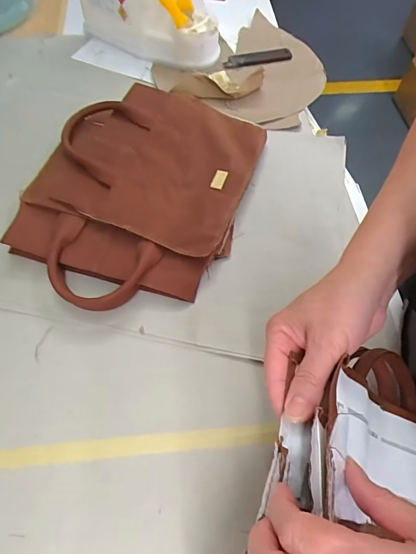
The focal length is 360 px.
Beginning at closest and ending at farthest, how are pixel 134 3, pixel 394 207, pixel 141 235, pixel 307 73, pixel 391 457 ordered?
1. pixel 394 207
2. pixel 391 457
3. pixel 141 235
4. pixel 134 3
5. pixel 307 73

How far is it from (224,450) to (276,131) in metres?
0.455

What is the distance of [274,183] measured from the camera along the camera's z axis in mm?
520

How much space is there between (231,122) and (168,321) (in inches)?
12.41

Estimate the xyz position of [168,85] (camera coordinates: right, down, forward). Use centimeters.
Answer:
(-6.8, -33.2, 62.6)

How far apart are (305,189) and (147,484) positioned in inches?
16.41

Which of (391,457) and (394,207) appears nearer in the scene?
(394,207)

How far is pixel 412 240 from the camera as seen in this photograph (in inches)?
10.24

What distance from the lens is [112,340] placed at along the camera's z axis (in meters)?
0.407

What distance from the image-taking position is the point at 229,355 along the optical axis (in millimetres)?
400

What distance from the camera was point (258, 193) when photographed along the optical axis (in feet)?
1.668

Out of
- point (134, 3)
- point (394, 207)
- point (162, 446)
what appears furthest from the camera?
point (134, 3)

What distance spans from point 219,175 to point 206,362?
248 millimetres

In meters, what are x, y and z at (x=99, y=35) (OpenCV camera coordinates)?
(-0.196, -0.439, 0.657)

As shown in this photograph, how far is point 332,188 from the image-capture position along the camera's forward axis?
514mm

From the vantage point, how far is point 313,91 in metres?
0.611

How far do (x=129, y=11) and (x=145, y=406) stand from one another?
0.615 metres

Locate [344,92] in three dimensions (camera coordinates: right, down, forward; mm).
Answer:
(697, -941, 1829)

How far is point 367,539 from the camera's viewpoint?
0.531 ft

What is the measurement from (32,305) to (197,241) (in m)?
0.205

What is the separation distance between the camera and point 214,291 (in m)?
0.436

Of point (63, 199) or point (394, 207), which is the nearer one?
point (394, 207)

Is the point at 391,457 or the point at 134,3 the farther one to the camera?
the point at 134,3
